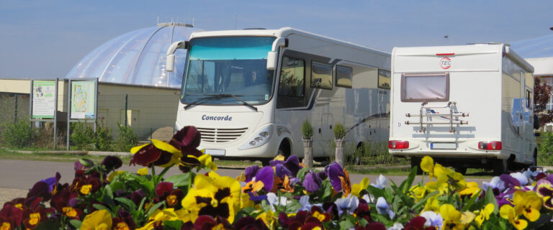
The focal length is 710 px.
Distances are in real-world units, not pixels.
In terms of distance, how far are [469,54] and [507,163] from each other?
277cm

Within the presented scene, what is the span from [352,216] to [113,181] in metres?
0.89

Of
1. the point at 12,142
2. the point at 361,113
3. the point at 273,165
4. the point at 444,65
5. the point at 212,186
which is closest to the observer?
the point at 212,186

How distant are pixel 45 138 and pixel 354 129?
1191 cm

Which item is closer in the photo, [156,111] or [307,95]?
[307,95]

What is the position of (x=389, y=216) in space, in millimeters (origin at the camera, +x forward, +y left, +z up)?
(2297, -367, -330)

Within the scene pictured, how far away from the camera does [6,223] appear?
7.60 ft

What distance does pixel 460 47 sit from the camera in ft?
46.3

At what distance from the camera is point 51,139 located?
968 inches

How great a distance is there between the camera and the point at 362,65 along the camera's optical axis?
18266mm

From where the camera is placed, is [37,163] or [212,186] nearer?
[212,186]

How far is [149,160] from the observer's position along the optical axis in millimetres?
2275

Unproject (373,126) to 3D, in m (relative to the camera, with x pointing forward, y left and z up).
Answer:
(18.95, -2.58, -0.30)

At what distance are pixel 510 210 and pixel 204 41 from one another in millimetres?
13515

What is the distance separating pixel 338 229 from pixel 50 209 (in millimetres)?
956

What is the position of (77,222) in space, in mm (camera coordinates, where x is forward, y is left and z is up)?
(2273, 637, -345)

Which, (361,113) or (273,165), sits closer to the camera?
(273,165)

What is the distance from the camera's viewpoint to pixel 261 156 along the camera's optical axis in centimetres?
1474

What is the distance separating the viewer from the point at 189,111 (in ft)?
50.2

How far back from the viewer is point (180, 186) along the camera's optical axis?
242 centimetres

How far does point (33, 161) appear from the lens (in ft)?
54.9

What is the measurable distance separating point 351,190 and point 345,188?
1.0 inches

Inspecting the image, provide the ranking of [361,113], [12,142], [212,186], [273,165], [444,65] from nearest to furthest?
[212,186] < [273,165] < [444,65] < [361,113] < [12,142]
